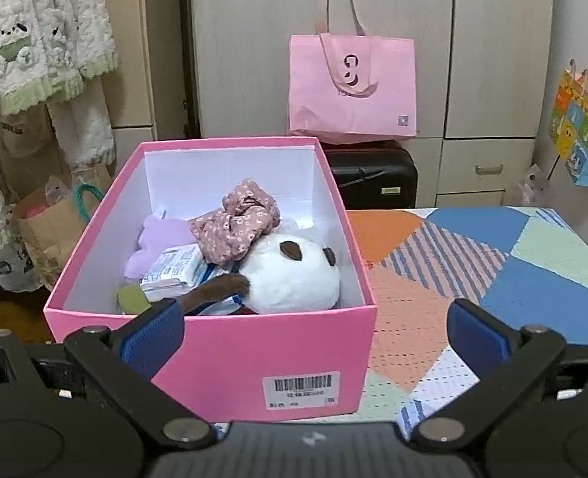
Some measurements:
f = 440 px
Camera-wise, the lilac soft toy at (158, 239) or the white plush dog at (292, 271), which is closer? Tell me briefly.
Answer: The white plush dog, I think.
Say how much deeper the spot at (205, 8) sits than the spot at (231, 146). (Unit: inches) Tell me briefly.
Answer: Roughly 19.7 in farther from the camera.
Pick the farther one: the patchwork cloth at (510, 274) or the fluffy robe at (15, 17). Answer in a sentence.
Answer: It would be the fluffy robe.
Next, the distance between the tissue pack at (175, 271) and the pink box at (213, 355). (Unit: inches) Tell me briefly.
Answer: Somewhere around 4.4 in.
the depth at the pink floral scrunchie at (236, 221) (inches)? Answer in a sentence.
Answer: The pink floral scrunchie at (236, 221) sits about 13.5 in away.
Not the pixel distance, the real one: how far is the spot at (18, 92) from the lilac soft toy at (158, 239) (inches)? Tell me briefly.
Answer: Just about 25.1 in.
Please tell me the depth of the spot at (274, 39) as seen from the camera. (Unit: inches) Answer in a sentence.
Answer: It's 40.3 in away.
